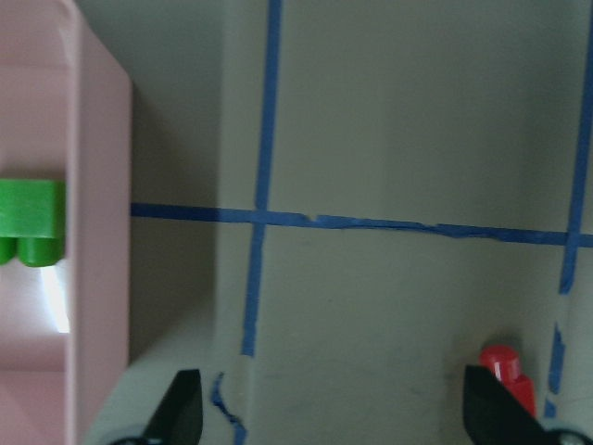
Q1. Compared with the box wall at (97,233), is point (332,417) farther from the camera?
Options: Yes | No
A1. Yes

